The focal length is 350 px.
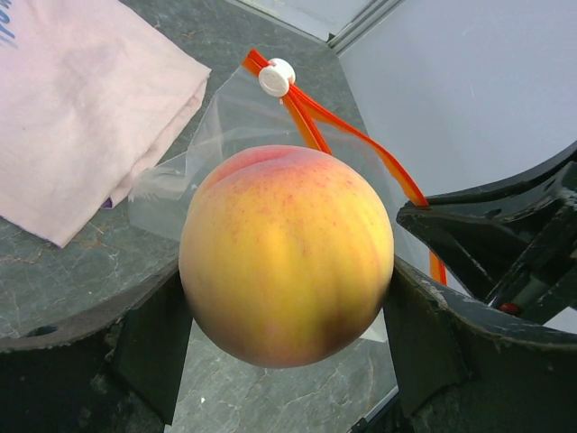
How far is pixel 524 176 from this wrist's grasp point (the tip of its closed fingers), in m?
0.138

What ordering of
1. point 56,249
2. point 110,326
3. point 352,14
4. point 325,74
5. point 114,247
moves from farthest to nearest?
point 352,14 > point 325,74 > point 114,247 > point 56,249 > point 110,326

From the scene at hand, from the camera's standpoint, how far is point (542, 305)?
16.9 centimetres

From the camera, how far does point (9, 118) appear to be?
0.978 ft

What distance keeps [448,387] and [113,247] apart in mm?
328

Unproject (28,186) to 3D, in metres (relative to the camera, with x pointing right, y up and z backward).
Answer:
(-0.226, 0.025, -0.296)

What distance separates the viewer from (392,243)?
0.114m

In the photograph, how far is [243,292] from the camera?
96 millimetres

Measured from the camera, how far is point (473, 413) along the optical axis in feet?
0.235

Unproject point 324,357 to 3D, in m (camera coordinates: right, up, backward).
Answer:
(0.009, -0.044, -0.108)

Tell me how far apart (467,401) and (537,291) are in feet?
0.422

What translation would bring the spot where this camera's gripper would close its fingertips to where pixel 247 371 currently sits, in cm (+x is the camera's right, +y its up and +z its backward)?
(-4.9, -15.2, -23.7)

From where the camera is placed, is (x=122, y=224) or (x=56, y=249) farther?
(x=122, y=224)

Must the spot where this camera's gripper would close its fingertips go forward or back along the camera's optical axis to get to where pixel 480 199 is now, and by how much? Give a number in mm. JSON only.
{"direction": "forward", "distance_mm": 54}

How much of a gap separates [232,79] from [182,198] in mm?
237

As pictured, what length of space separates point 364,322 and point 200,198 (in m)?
0.064

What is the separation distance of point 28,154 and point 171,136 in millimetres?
147

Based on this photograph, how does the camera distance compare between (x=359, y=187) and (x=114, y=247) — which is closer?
(x=359, y=187)

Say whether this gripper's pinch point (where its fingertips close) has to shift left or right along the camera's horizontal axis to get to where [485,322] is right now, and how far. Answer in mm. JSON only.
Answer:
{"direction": "right", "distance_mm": 44}

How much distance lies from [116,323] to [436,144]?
2.537ft

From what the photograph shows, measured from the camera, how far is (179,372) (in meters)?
0.118

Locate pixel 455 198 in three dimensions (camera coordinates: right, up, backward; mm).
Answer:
(100, 11, -216)

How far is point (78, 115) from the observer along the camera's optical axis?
1.115 ft

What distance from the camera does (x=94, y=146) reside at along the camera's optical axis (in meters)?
0.336

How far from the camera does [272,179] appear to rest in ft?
0.338

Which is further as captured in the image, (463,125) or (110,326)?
(463,125)

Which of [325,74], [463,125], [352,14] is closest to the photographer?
[463,125]
